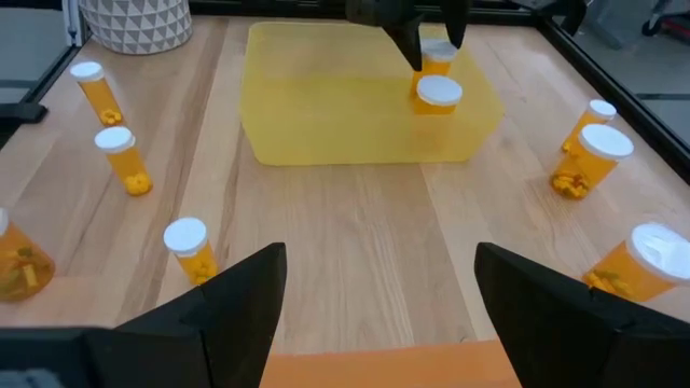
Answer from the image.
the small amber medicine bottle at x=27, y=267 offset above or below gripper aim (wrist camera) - down 3.0 inches
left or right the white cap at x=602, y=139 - right
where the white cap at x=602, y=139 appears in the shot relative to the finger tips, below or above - above
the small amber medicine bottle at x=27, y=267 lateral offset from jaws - left 9.3 inches
